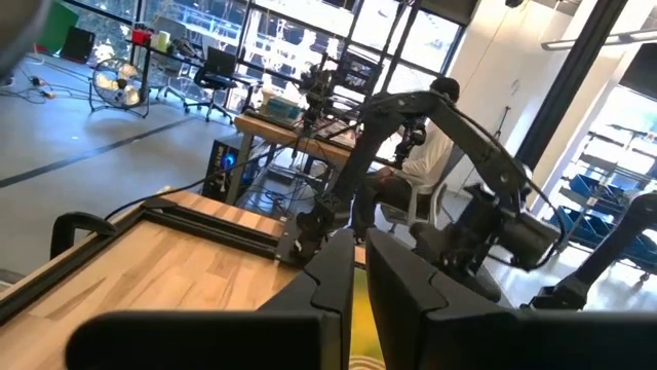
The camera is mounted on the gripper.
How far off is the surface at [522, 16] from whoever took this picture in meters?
4.2
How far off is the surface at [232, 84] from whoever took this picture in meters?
4.4
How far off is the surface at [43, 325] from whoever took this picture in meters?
0.4
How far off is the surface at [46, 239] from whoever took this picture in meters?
1.8
